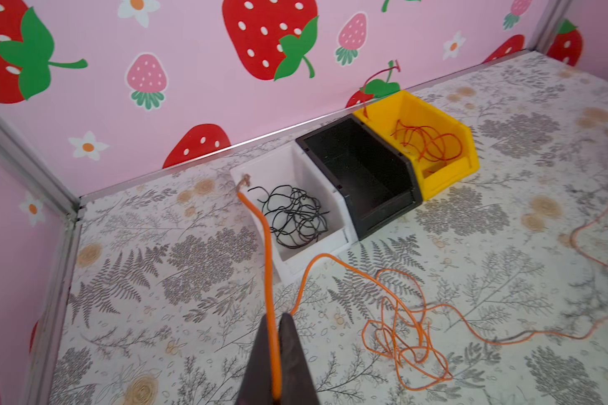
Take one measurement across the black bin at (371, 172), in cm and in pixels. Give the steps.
Real size ≈ 18.2 cm
Edges: (334, 122), (396, 217)
Size in pixels = √((396 - 334)² + (217 - 122)²) = 113 px
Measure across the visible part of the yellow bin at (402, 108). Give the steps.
Real size ≈ 18.5 cm
Edges: (390, 95), (459, 179)
Size in pixels = √((459 - 390)² + (179 - 95)²) = 109 px
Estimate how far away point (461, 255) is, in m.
0.391
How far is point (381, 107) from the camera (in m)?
0.522
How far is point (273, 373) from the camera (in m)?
0.068
